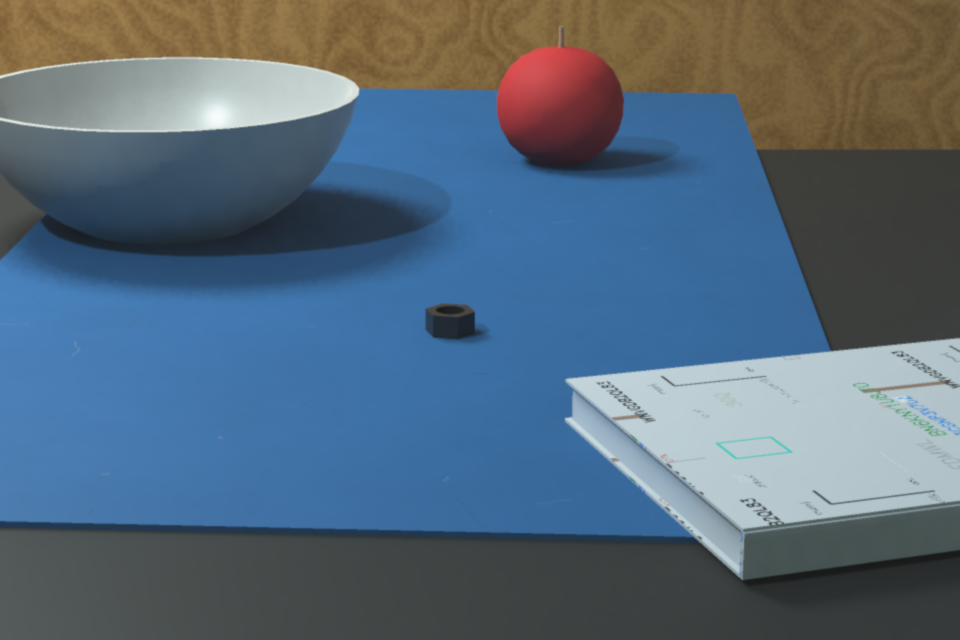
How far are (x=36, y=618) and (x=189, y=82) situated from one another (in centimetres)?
48.4

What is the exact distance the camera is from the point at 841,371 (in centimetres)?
69.4

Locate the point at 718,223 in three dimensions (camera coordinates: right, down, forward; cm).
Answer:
(10.5, -4.2, 93.8)

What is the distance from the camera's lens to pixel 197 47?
1427 mm

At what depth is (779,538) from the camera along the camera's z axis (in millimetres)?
570

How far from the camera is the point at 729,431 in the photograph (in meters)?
0.639

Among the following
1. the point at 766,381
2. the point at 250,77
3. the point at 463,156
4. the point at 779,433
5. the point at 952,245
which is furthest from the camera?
the point at 463,156

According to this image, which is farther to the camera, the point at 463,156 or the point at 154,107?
the point at 463,156

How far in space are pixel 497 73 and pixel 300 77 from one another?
1.563 ft

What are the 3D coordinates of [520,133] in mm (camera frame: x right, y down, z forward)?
(19, -90, 1025)

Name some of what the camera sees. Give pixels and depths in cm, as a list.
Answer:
- nut [450, 321]: 77.1 cm

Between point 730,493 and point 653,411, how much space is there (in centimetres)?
7.0

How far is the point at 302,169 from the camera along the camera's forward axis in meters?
0.885

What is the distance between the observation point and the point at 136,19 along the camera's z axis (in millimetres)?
1420

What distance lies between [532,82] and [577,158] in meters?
0.044

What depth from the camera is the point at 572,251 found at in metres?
0.891

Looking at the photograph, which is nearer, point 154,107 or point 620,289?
point 620,289

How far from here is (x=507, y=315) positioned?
2.632 ft
